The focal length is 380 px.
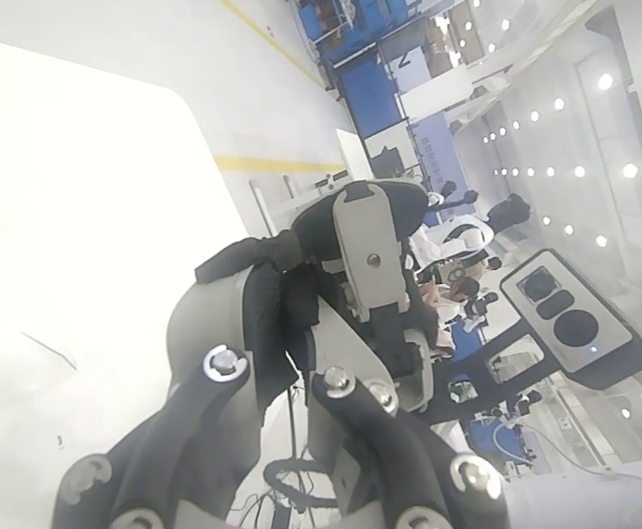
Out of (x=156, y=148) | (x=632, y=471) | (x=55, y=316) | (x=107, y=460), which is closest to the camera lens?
(x=107, y=460)

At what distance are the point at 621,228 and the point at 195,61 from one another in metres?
6.335

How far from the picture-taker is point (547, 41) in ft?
20.198

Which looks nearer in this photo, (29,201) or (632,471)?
(29,201)

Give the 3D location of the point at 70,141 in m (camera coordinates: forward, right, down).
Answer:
(0.440, -0.300, -0.145)

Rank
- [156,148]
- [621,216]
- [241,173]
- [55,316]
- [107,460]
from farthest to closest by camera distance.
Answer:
1. [621,216]
2. [241,173]
3. [156,148]
4. [55,316]
5. [107,460]

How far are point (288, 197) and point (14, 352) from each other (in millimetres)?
2799

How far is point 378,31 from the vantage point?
5524 mm

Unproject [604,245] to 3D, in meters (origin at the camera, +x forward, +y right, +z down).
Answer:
(6.293, 4.249, -0.262)

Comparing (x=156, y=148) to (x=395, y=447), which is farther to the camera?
(x=156, y=148)

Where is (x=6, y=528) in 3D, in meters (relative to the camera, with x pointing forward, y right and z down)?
(0.255, -0.231, 0.193)

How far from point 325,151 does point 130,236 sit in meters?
4.441

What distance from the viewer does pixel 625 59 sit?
5383mm

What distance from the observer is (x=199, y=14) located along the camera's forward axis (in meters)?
2.679

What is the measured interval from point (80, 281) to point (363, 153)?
8.716 ft

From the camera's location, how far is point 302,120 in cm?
424.5

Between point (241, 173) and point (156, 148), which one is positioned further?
point (241, 173)

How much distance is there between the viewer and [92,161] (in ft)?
1.510

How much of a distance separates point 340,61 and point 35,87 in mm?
6121

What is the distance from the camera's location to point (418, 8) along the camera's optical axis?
17.639 feet

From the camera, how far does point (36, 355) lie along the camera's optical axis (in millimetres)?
318

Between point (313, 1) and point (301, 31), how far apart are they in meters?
0.397

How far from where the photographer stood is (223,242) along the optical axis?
0.679 m
